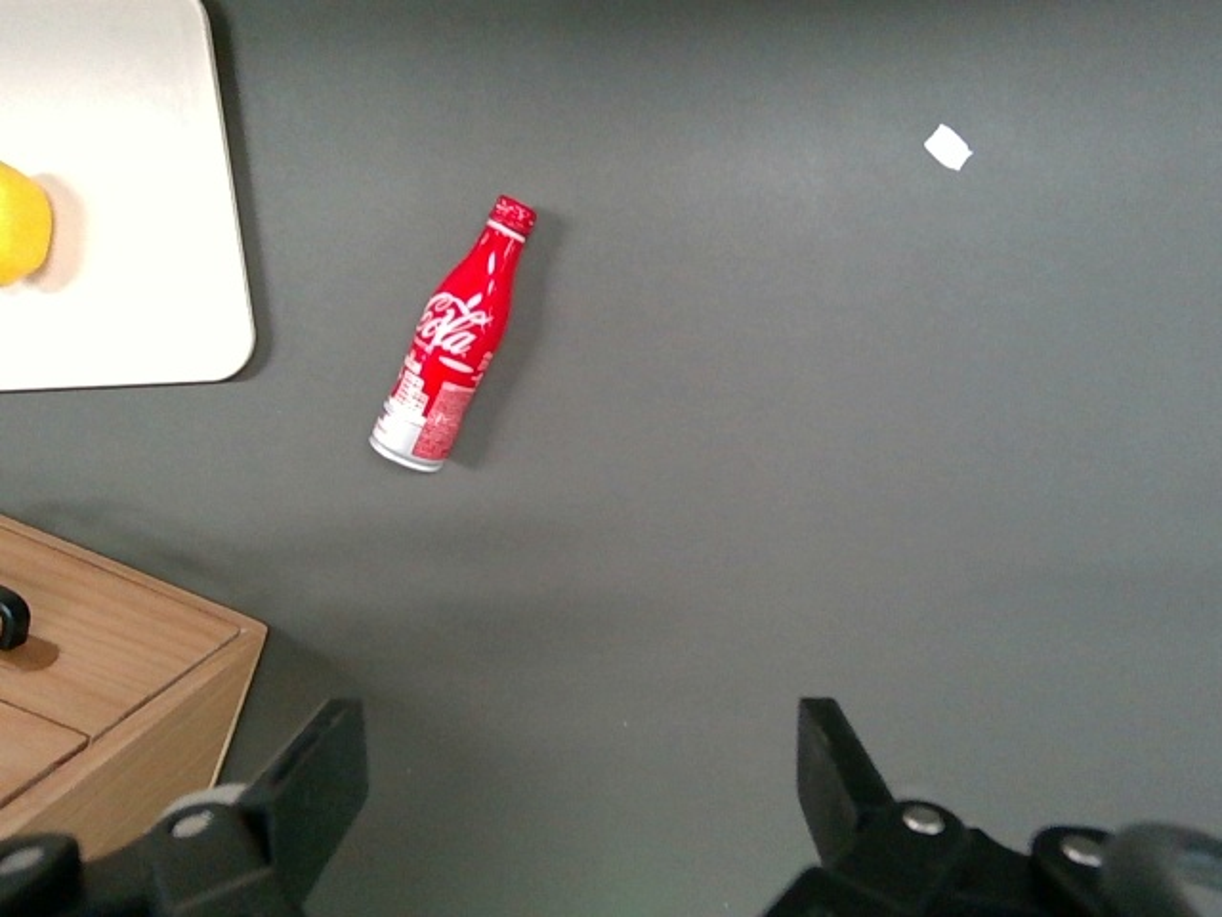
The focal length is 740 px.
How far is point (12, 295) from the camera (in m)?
0.523
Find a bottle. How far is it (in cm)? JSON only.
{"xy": [461, 329], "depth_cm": 46.3}
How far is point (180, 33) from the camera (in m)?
0.485
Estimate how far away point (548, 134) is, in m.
0.488
